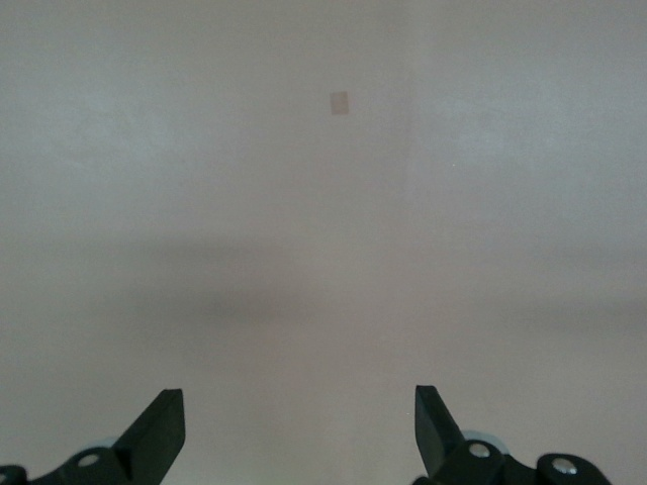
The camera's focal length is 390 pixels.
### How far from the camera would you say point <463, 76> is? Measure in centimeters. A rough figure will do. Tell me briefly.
Estimated at 50cm.

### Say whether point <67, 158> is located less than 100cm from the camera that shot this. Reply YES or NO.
YES

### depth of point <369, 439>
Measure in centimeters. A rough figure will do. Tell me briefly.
61cm or so.

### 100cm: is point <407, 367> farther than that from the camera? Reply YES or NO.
NO

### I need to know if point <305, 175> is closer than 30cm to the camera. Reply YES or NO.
NO

